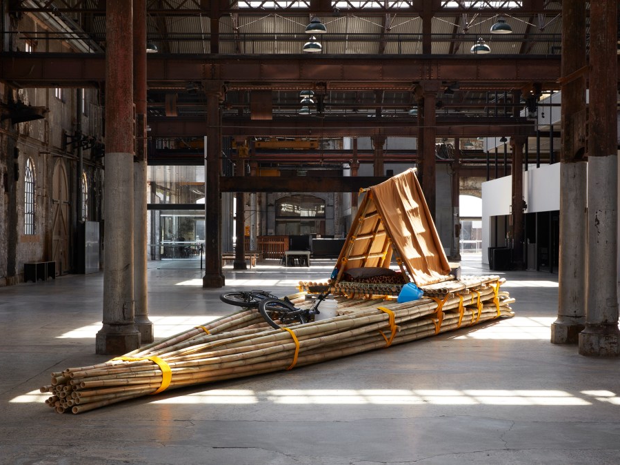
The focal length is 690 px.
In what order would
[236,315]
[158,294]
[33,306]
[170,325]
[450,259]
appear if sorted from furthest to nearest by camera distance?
[450,259] → [158,294] → [33,306] → [170,325] → [236,315]

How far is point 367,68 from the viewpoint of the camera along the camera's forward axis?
20546 mm

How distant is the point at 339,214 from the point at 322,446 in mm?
49274

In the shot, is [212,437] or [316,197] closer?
[212,437]

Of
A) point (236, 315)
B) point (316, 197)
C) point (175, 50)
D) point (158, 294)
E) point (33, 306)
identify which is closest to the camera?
point (236, 315)

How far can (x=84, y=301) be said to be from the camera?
639 inches

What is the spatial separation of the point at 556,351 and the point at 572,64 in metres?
4.32

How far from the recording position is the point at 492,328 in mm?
12196

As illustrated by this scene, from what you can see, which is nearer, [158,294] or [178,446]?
[178,446]

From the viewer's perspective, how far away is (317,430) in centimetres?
565

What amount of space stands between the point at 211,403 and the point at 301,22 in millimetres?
26469

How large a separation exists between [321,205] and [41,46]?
113 ft

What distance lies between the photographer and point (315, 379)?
7.75 metres

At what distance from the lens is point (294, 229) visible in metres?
57.4

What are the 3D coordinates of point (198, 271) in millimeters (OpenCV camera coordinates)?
(-4710, 1653, 29131)

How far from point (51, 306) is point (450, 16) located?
2117 centimetres

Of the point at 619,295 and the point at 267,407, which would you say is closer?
the point at 267,407

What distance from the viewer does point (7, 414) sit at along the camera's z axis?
6071 mm

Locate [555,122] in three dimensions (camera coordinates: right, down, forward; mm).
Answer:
(9696, -4346, 27471)

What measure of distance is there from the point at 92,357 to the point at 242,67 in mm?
13274

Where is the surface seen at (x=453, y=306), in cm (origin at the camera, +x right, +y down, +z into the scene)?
(238, 123, 1152)

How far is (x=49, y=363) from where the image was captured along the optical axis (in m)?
8.40

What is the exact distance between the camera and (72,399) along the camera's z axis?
6.03 metres
